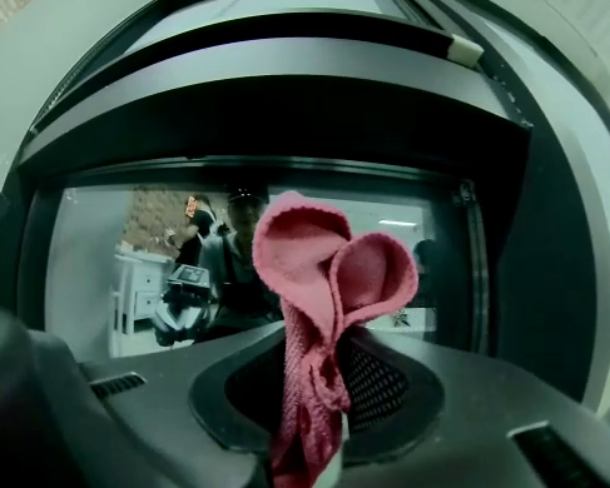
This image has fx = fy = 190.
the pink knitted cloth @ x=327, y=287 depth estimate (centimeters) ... 9.4
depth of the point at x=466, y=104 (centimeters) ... 7.7
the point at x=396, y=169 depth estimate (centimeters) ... 15.7
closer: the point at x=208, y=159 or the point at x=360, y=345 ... point at x=360, y=345
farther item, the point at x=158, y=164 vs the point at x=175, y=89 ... point at x=158, y=164
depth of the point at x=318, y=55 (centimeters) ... 8.5
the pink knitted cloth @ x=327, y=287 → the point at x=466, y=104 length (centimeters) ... 14.4
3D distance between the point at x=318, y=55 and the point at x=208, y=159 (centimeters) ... 14.1
